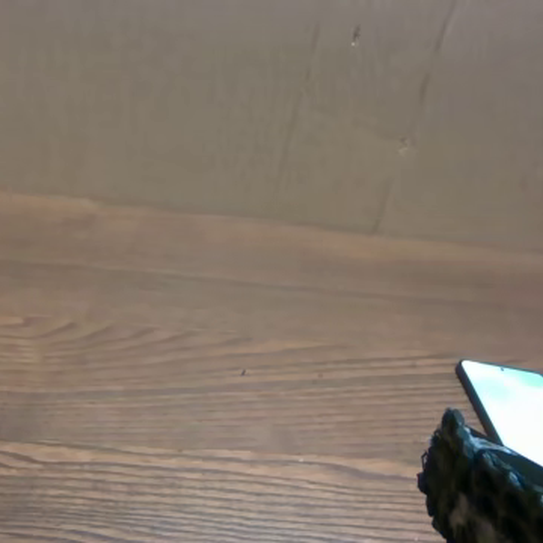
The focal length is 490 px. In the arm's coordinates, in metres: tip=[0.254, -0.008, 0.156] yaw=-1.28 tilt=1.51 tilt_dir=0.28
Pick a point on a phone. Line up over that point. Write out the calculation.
Phone: pixel (542, 426)
Where the gripper would land: below the picture
Error right in the picture ≈ 0.282 m
Error up in the picture ≈ 0.190 m
Picture right, in the arm's axes = (cos(yaw), sin(yaw)) = (cos(-1.28), sin(-1.28)) = (0.287, -0.958)
Picture up, in the arm's axes = (-sin(yaw), cos(yaw)) = (0.958, 0.287)
Move = error right · picture right + error up · picture up = 0.282 · (0.287, -0.958) + 0.190 · (0.958, 0.287) = (0.263, -0.216) m
New position = tip + move = (0.254, -0.008) + (0.263, -0.216) = (0.517, -0.224) m
Distance to move = √(0.263² + (-0.216)²) = 0.340 m
Lined up before the move (within 0.02 m)? 0.340 ≥ 0.02, so no
